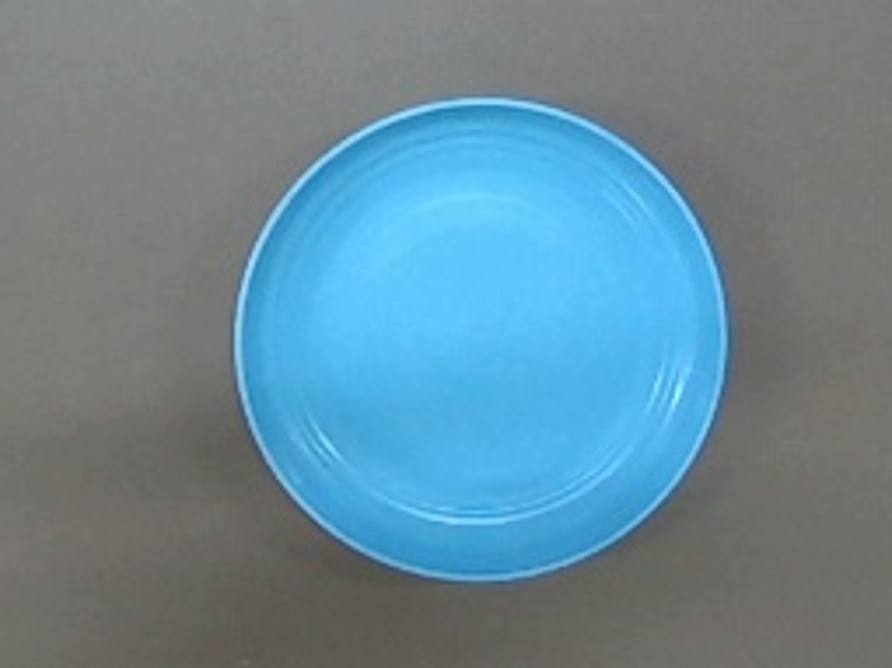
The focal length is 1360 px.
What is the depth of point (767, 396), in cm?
57.7
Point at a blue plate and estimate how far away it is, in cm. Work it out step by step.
Pixel: (477, 330)
Edge pixels: (309, 512), (653, 168)
Size in the image = sqrt((653 - 309)^2 + (512 - 168)^2) = 486 px
True size ≈ 19.7 cm
Distance from the camera = focal length * true size / size in the image = 1360 * 19.7 / 486 = 55.1 cm
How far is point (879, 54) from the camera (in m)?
0.559
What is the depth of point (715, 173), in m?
0.564
